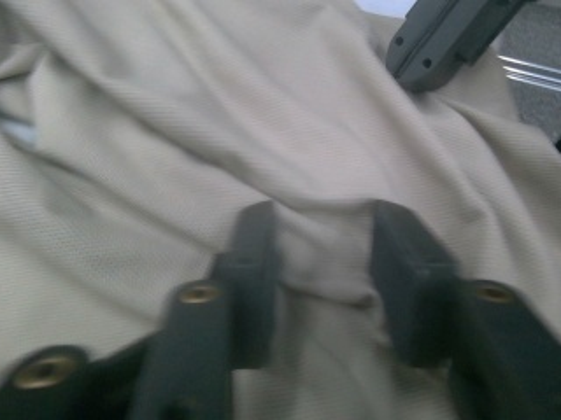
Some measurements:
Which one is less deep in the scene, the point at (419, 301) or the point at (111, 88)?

The point at (419, 301)

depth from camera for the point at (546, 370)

5.1 centimetres

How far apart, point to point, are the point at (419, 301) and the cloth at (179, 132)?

7.7 centimetres

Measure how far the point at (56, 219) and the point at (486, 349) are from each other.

10.0 centimetres

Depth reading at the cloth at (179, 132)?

10.8 centimetres

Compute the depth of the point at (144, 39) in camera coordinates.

13.0 centimetres

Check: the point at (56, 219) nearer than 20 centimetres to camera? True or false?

True

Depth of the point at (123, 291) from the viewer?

9.4 centimetres

